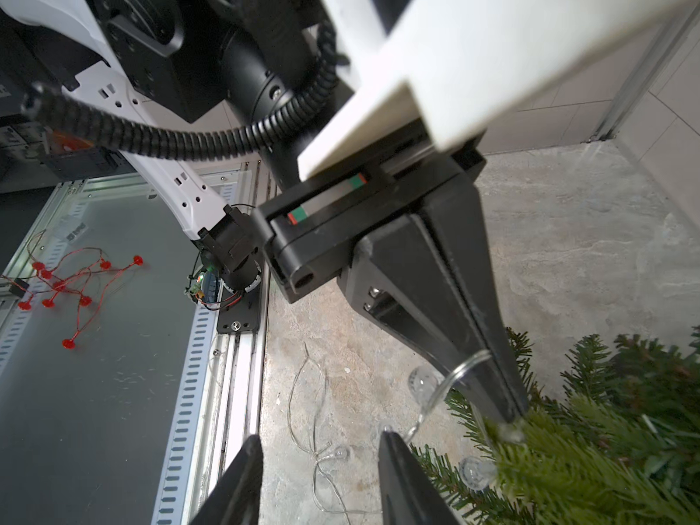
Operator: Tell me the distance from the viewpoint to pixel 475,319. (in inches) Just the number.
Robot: 4.4
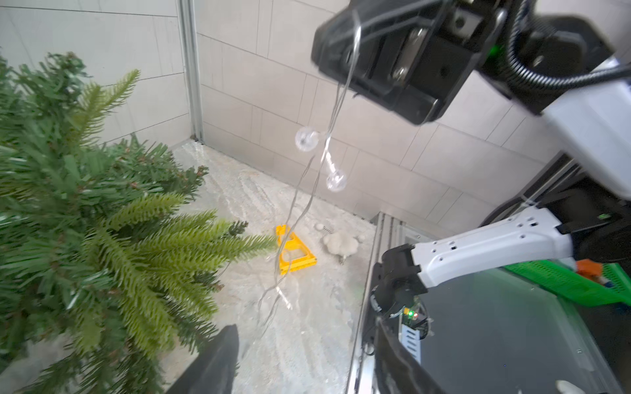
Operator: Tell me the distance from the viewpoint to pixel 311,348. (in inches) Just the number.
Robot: 15.9
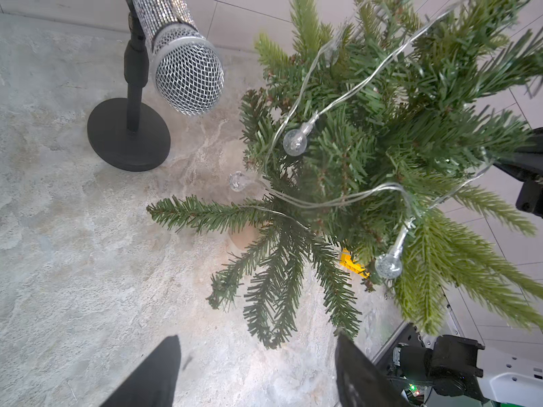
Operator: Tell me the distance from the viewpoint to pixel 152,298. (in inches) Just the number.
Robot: 11.6
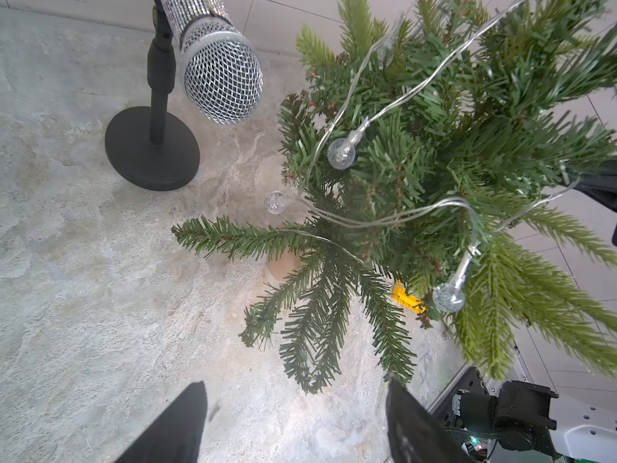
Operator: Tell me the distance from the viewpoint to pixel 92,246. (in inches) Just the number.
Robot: 11.0
